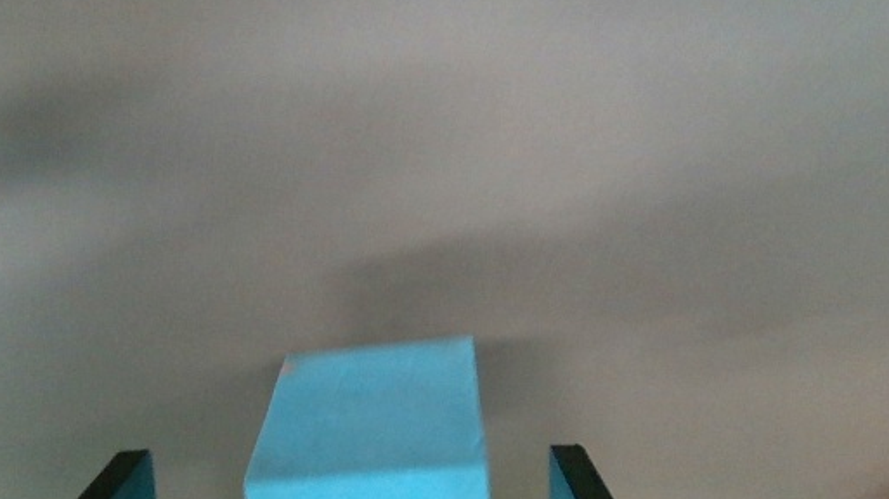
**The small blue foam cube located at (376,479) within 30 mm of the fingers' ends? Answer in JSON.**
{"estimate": true}

